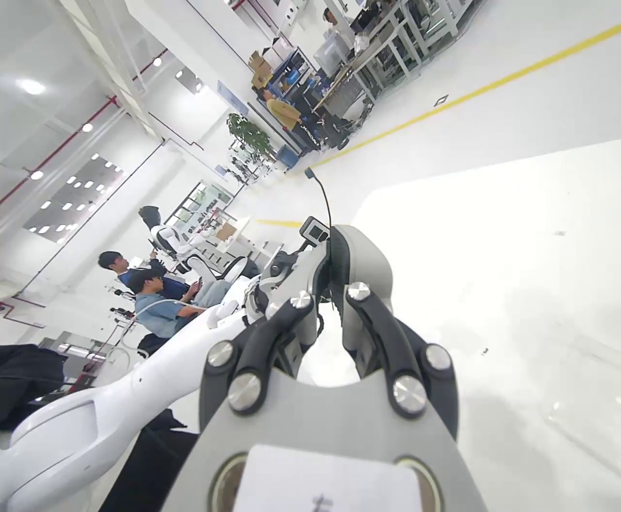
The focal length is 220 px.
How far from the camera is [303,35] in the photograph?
4.672 m

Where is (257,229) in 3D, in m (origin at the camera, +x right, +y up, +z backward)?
(-1.525, 0.207, -4.590)

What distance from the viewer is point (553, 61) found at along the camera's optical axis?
4.826ft

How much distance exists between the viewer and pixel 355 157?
3080mm

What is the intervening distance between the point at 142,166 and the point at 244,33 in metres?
3.922

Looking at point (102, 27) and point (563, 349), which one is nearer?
point (563, 349)

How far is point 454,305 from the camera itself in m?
0.361

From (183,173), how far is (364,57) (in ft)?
17.673

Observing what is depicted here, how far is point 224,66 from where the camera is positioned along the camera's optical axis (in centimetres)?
451.0

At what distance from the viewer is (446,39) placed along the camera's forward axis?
3.067 metres

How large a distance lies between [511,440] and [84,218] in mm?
7163

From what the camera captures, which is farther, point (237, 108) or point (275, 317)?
point (237, 108)

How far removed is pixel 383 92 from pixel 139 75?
566.1 cm

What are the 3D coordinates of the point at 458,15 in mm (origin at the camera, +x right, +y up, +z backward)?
(1703, 2944, -2842)

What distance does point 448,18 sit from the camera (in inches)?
109.98

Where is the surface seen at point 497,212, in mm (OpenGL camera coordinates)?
(314, 50, -402)

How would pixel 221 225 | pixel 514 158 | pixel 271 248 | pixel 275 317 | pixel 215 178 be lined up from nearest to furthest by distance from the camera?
pixel 275 317
pixel 514 158
pixel 221 225
pixel 271 248
pixel 215 178

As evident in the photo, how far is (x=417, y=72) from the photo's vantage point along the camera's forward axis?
3263 mm

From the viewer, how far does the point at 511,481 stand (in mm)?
222

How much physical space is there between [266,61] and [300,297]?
5.763 metres

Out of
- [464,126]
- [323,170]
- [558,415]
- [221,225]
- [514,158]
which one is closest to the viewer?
[558,415]

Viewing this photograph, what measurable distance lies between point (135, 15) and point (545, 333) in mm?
6982

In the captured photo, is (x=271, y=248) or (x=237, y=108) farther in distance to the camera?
(x=237, y=108)
